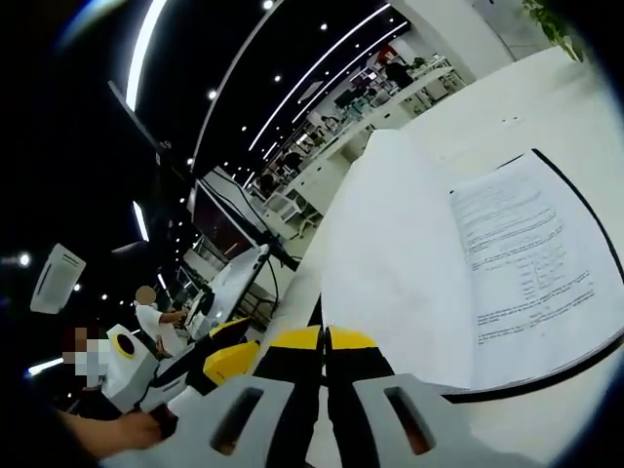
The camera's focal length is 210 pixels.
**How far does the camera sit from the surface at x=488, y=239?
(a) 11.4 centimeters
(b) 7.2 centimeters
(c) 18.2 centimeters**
c

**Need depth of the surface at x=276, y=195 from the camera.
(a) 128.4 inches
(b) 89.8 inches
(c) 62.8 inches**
a

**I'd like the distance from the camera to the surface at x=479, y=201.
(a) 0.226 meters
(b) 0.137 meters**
a

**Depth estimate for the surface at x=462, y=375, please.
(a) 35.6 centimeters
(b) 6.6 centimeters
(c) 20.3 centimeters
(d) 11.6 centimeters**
d

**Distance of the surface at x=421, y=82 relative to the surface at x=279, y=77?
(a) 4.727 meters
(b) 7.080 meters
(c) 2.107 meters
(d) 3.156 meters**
d

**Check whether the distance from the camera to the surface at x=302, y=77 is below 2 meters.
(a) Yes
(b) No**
b

